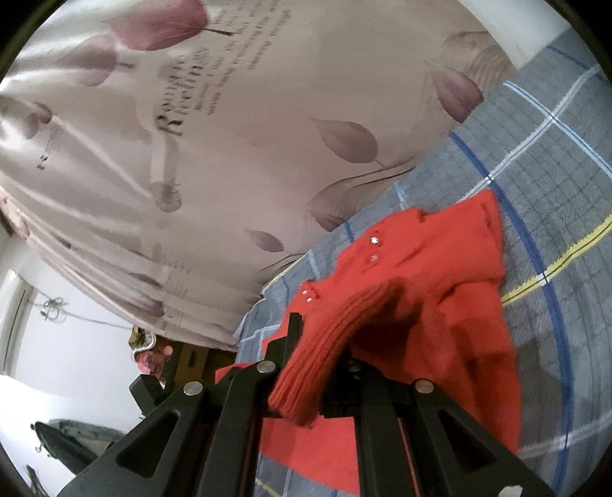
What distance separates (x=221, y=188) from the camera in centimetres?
35.6

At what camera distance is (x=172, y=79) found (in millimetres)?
170

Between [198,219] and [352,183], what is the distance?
1.005 ft

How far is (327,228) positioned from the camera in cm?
41.1

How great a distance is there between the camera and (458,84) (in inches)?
6.66

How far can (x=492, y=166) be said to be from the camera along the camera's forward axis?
6.24 inches

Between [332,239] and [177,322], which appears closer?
[332,239]

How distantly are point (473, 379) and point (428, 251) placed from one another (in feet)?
0.368

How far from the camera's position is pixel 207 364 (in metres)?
1.098

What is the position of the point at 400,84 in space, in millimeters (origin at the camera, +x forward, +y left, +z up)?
(187, -101, 189)

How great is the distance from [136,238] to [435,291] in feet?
1.973

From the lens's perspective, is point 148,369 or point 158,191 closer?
point 158,191

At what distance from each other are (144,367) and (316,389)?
1.426 meters

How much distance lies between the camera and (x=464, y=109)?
192mm

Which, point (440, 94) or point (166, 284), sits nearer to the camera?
point (440, 94)

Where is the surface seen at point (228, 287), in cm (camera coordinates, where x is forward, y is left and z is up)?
(65.1, 22.1, -7.8)

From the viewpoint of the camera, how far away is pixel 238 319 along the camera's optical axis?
81.9 centimetres
